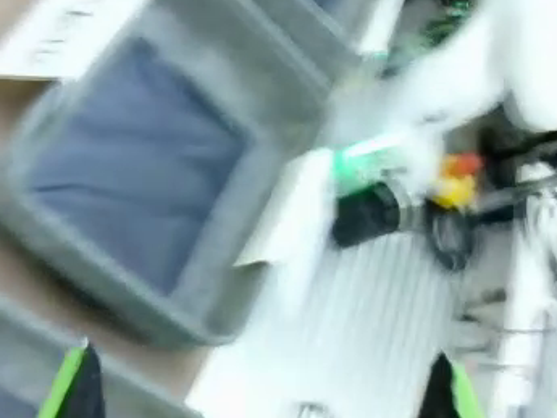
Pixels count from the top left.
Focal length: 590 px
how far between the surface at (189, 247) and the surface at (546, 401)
About 76.7 cm
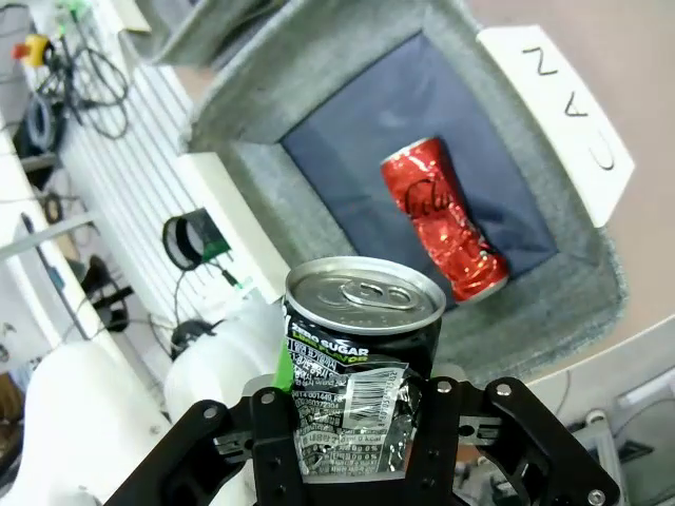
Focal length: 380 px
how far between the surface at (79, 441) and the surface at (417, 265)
About 33.3 cm
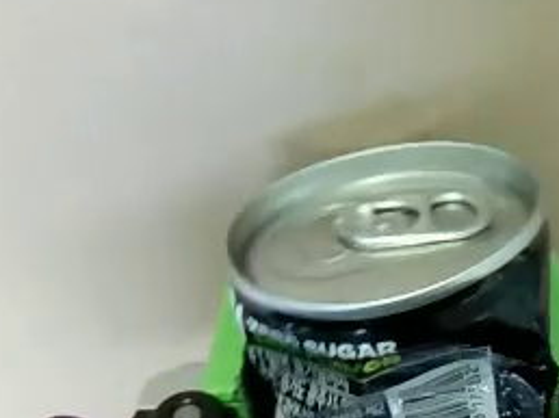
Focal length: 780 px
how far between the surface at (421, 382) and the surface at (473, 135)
About 5.1 cm
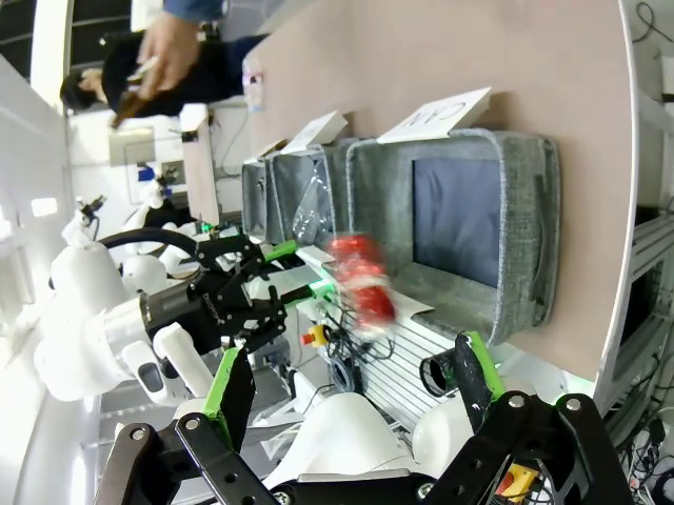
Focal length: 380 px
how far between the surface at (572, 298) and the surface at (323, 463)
About 34.5 cm
